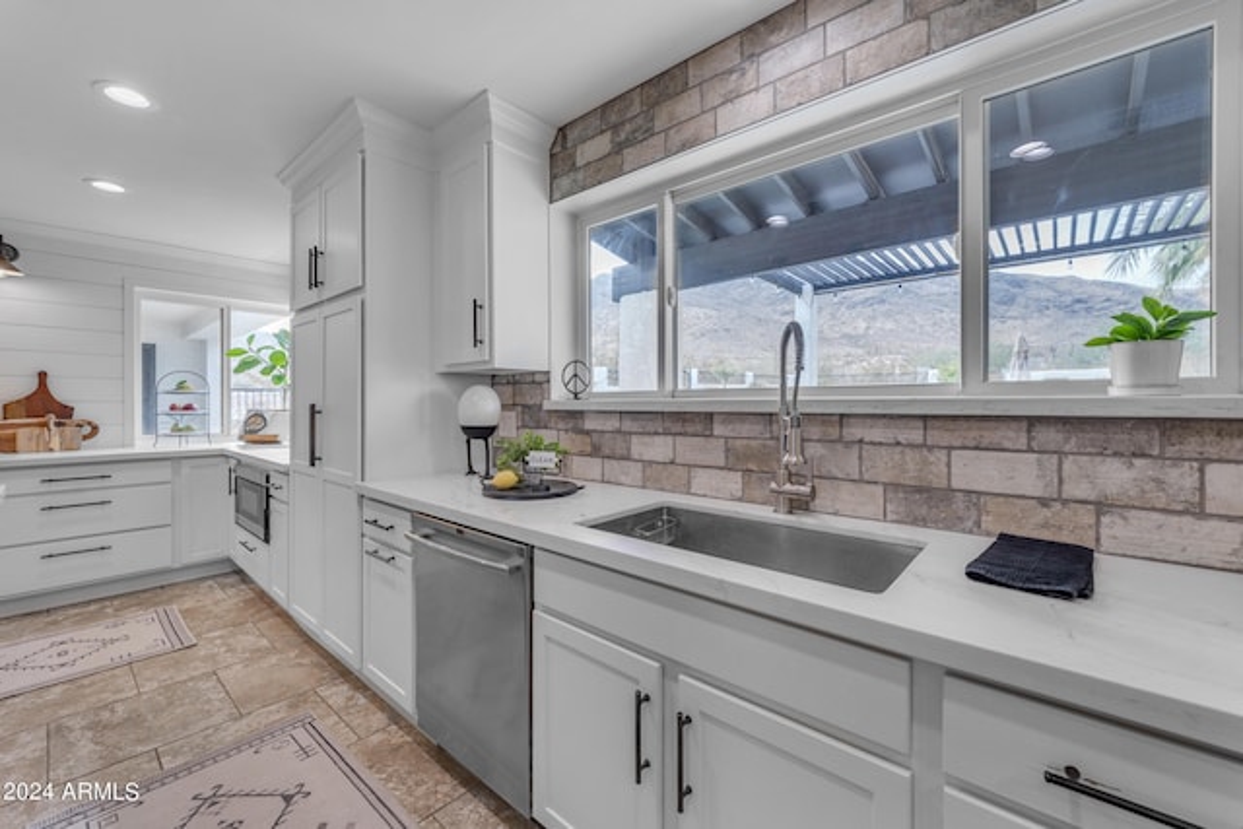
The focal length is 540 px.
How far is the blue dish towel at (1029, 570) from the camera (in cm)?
104.8
